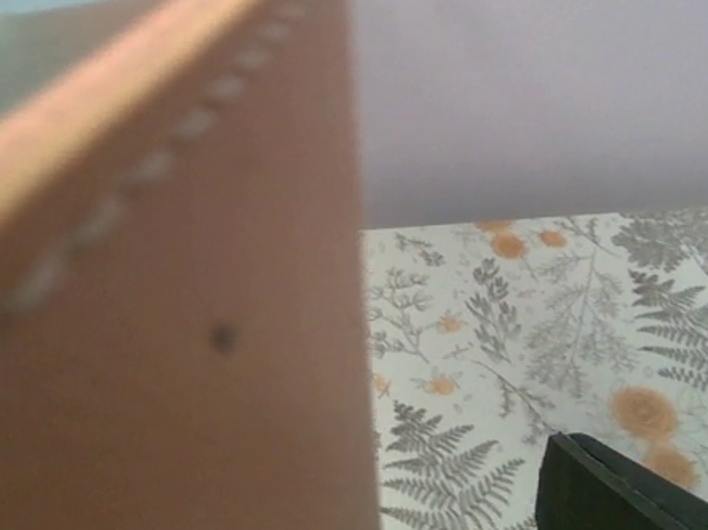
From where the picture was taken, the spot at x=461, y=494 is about 44.6 centimeters away.
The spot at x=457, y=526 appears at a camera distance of 43.1 centimeters.
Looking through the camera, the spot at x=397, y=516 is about 43.5 centimeters away.
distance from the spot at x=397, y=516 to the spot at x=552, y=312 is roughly 20.8 centimeters
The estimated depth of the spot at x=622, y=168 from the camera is 65.2 centimeters.
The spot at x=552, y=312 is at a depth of 55.2 centimeters.
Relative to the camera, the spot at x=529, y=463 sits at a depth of 46.2 centimeters.
